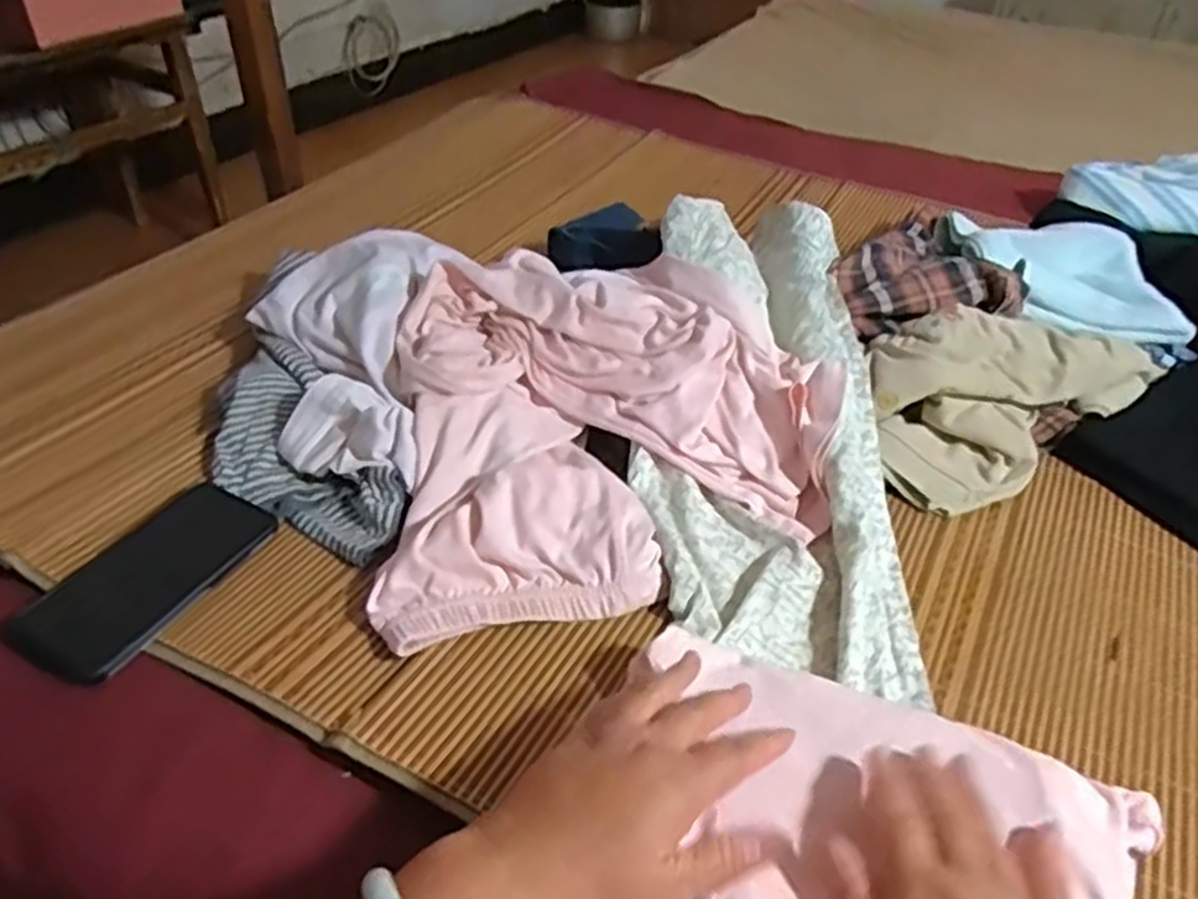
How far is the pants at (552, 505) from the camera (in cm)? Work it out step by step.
Opposite edges: (397, 386), (841, 386)
Real size ≈ 34.9 cm
Size in the image = 841 − 397 = 444 px
Focal length ≈ 870 px
Depth = focal length × real size / size in the image = 870 × 34.9 / 444 = 68.4 cm
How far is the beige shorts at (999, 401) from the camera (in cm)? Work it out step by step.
Opposite edges: (870, 369), (1165, 371)
Real size ≈ 25.7 cm
Size in the image = √((1165 − 870)² + (371 − 369)²) = 295 px
Depth = focal length × real size / size in the image = 870 × 25.7 / 295 = 75.8 cm
